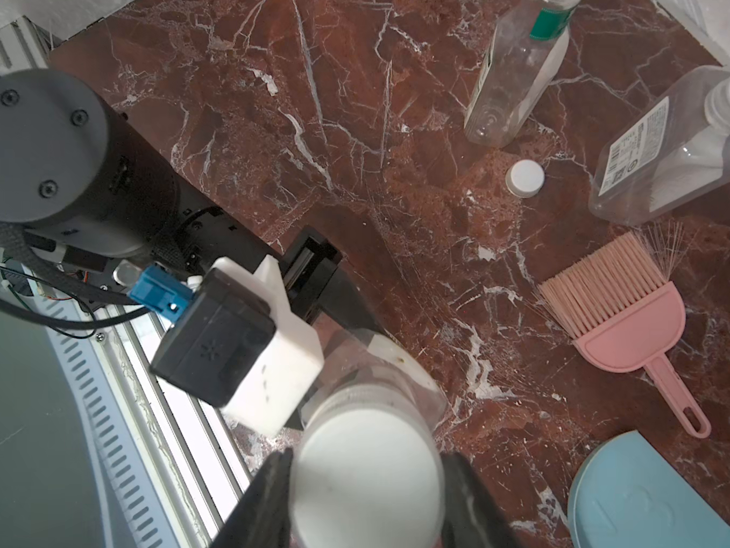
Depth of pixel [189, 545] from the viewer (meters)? About 0.377m
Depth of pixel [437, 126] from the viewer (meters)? About 0.441m
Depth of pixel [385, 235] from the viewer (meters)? About 0.423m
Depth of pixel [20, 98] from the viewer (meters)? About 0.131m
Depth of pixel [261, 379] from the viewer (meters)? About 0.117m
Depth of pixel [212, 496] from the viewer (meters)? About 0.385m
